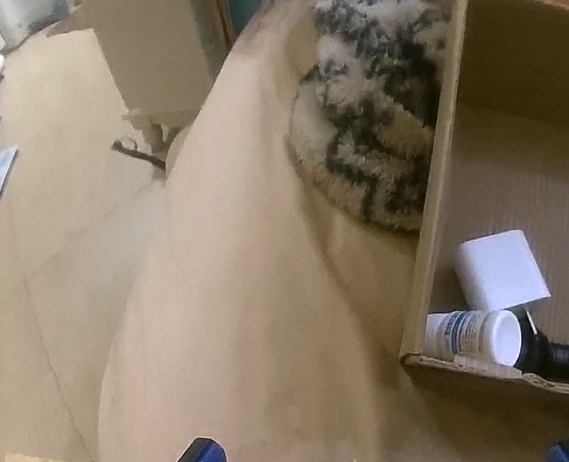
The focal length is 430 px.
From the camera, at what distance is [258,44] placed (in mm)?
454

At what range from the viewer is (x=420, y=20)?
1.023 ft

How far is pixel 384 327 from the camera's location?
0.226 metres

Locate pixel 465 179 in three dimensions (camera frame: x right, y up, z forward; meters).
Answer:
(0.109, 0.035, 0.251)

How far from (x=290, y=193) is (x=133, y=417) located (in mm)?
172

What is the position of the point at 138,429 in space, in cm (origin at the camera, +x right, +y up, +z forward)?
(-8.7, -10.4, 21.7)

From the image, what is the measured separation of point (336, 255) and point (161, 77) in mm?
755

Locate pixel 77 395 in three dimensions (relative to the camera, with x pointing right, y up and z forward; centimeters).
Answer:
(-42.1, -28.9, 74.1)

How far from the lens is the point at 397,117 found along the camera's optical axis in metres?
0.249

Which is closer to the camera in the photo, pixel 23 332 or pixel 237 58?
pixel 237 58

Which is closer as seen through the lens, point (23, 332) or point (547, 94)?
point (547, 94)

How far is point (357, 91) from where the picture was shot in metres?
0.259

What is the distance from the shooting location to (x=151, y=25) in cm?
70.6

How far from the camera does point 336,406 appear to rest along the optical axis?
0.205m

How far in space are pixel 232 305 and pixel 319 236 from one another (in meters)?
0.068

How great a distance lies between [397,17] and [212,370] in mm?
282

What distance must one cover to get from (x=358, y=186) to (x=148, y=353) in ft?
0.529

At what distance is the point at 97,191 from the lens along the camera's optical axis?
41.56 inches

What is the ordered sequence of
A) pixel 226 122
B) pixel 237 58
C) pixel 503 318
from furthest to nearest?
pixel 237 58 > pixel 226 122 > pixel 503 318

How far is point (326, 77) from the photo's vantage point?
27.8cm

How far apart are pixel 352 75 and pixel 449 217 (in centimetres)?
11.0

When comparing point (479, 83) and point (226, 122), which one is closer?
point (479, 83)

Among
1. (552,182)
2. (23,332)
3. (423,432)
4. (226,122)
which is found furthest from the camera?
(23,332)
